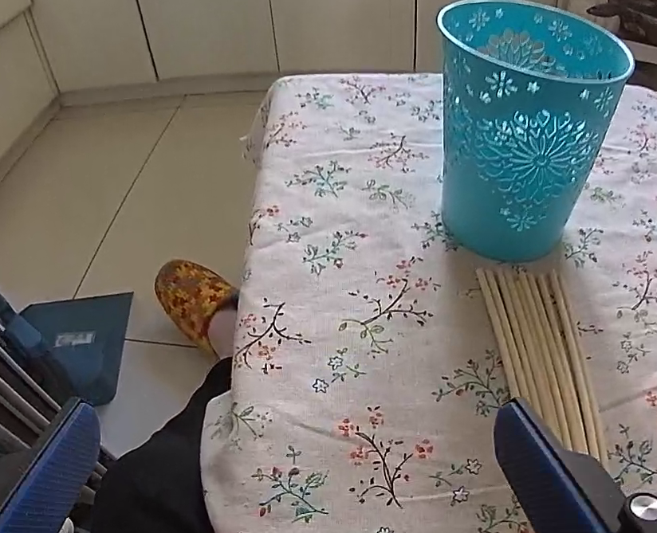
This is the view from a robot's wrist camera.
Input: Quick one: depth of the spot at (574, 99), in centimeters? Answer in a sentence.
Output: From where the picture was taken, the spot at (574, 99) is about 22.9 cm away.
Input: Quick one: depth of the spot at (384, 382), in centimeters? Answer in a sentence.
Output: From where the picture was taken, the spot at (384, 382) is about 28.4 cm away.
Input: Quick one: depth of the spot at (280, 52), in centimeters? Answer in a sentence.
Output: From where the picture was taken, the spot at (280, 52) is about 123.1 cm away.
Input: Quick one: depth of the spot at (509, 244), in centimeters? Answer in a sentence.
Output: From where the picture was taken, the spot at (509, 244) is about 33.1 cm away.
